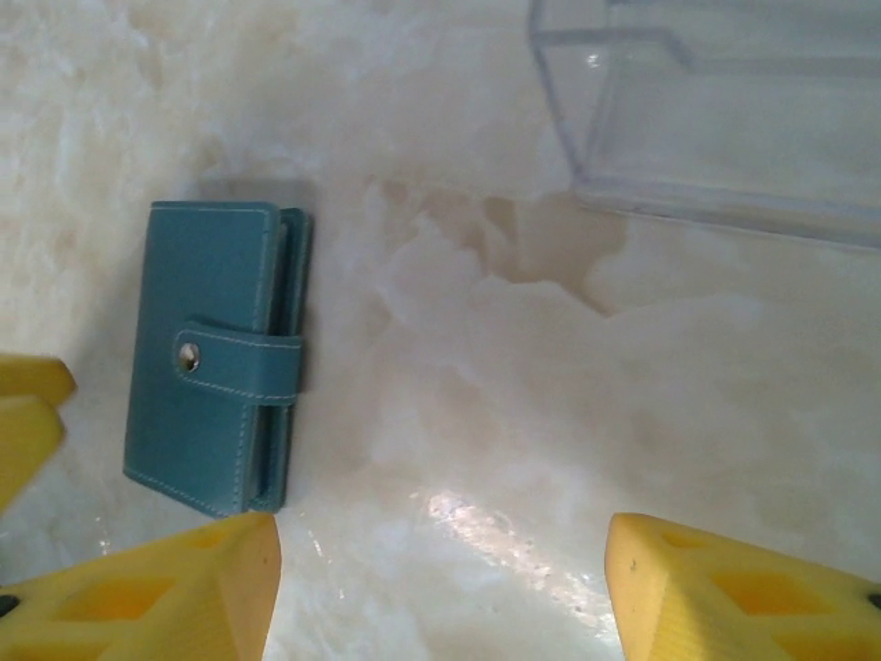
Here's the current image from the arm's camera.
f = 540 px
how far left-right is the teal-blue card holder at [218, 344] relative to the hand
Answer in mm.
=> It's 70 millimeters to the left.
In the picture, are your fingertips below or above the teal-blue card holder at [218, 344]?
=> The fingertips appear below the teal-blue card holder at [218, 344] in the picture.
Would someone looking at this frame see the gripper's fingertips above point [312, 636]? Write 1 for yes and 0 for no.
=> 1.
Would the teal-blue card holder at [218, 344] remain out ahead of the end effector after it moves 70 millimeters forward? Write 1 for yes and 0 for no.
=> 1
